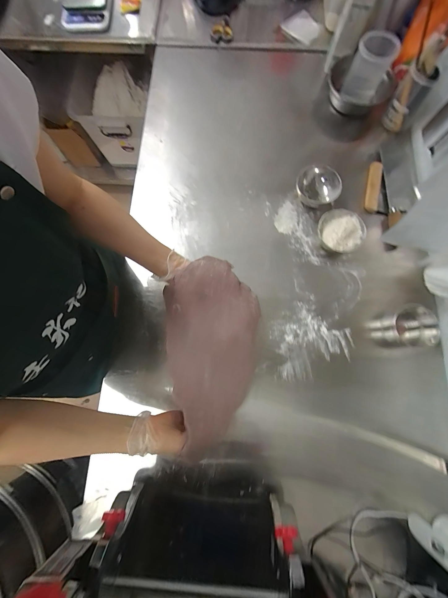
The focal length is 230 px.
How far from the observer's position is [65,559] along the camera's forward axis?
0.990ft

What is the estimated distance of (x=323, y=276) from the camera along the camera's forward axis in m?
0.60

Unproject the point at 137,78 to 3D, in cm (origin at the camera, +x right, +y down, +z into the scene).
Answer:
(-46.4, -118.2, 125.3)

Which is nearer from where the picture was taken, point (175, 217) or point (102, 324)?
point (102, 324)

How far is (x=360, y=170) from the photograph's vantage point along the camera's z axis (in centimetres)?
78.8

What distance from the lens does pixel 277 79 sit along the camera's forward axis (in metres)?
0.81

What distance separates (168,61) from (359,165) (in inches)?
28.96

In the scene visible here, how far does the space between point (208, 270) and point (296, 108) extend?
2.325 feet

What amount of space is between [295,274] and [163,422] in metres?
0.45

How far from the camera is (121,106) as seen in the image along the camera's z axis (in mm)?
1243

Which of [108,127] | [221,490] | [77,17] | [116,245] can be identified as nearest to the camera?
[116,245]

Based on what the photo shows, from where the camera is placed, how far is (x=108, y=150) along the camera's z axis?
1315mm

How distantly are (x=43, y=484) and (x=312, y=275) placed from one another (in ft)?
2.85

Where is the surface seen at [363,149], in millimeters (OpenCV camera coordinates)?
(436, -466, 730)

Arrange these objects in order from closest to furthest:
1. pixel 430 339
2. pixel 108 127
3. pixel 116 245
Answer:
pixel 116 245 < pixel 430 339 < pixel 108 127

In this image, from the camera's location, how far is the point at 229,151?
0.68 meters

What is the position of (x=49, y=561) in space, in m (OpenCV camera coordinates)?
(-0.222, 0.333, 0.297)

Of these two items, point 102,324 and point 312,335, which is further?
point 312,335

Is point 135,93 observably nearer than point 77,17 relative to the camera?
No

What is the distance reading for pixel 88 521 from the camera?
1.559ft

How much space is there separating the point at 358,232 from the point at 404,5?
2.265 ft

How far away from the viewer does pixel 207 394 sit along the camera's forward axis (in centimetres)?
48.9

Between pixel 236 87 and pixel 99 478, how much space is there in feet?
3.94
